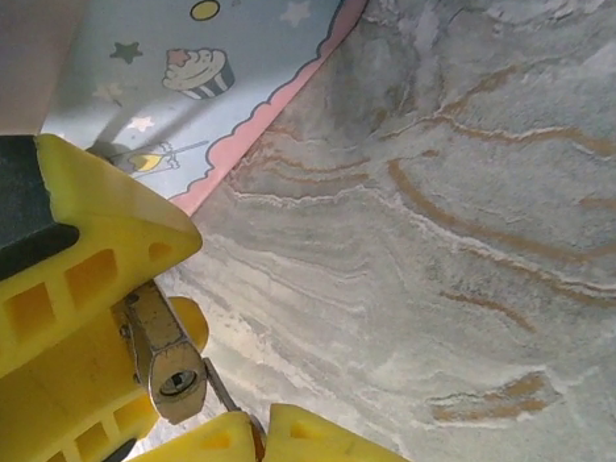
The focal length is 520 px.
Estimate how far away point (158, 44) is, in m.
0.11
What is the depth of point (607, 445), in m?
0.07
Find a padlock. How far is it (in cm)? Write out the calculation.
Location: (165, 362)
Edges: (128, 295), (197, 413)
Span in the image = √((197 - 128)² + (413 - 295)²) = 137 px
Physical span ≈ 2.6 cm
Depth = focal length · physical span / span in the image = 520 · 2.6 / 137 = 9.9 cm
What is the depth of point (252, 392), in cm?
15.0
